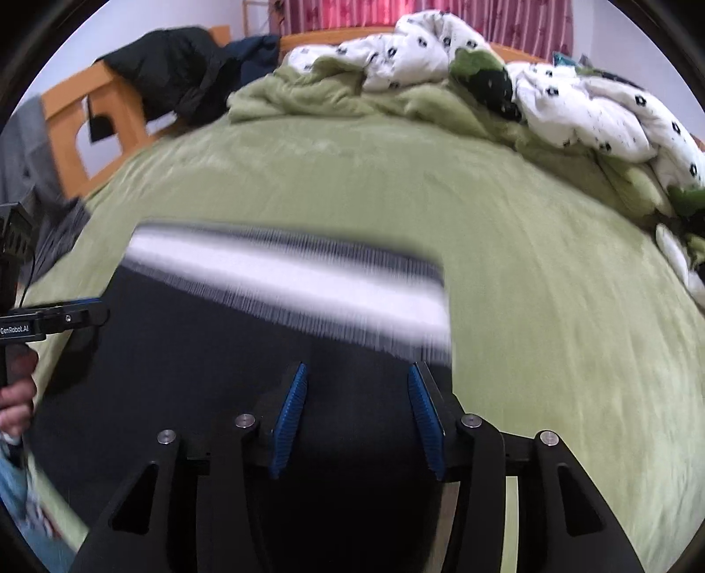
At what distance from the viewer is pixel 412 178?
0.331 meters

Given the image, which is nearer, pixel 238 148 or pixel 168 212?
pixel 168 212

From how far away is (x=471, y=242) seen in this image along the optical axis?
253 millimetres

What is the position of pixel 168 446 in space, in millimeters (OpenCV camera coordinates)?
(-53, 41, 55)

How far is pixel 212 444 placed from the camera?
5.8cm

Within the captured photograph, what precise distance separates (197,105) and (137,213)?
507 mm

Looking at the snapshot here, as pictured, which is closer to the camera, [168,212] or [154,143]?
[168,212]

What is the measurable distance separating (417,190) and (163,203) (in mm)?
390

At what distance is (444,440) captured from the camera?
0.224 feet

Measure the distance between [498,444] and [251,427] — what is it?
70 mm

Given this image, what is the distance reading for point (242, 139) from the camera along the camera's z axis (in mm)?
486

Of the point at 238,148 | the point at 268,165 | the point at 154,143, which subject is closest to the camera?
the point at 268,165

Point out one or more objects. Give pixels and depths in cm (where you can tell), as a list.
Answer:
- green bedspread (551, 353): 17.6 cm
- rumpled white patterned duvet (573, 102)
- black jacket (176, 84)

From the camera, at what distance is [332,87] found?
1.590ft

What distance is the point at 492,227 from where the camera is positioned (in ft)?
0.885

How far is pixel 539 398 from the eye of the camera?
0.154 metres

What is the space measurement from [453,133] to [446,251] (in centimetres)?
39.3

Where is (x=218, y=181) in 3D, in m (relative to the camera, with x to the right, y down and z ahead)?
(-0.217, -0.186, 0.356)
